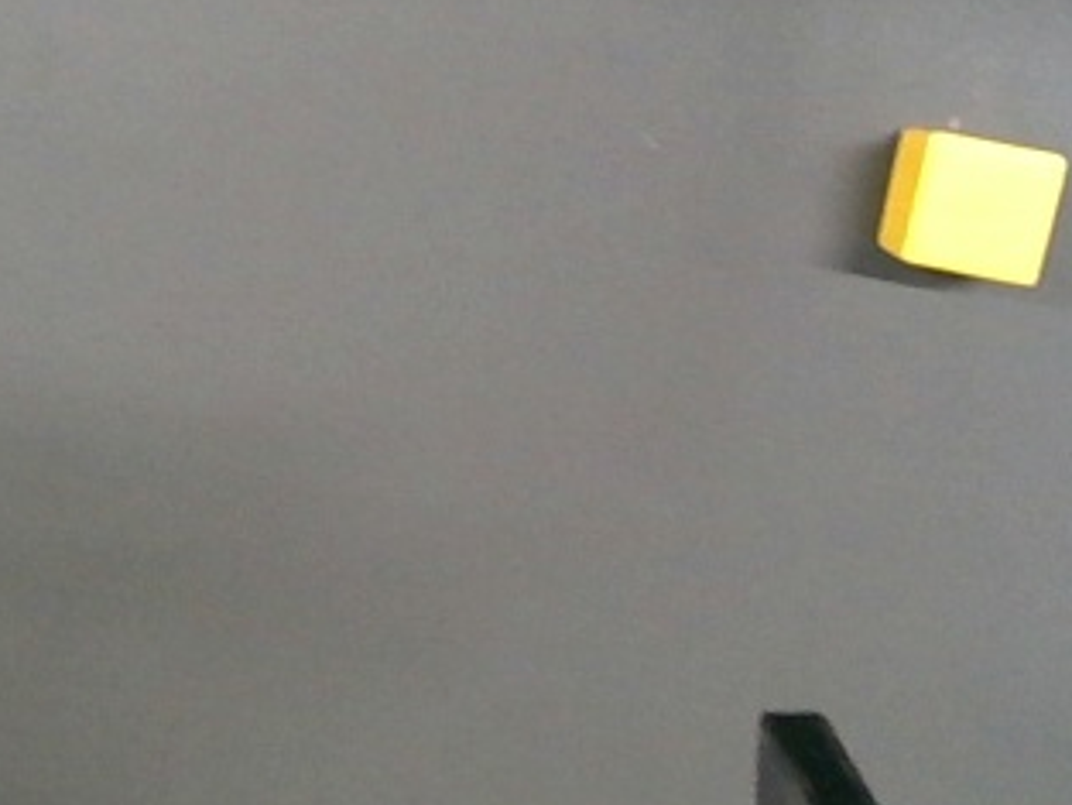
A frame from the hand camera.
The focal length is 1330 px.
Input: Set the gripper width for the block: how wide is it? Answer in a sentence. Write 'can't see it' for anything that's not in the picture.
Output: I'd say 6.3 cm.
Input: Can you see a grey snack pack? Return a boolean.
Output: False
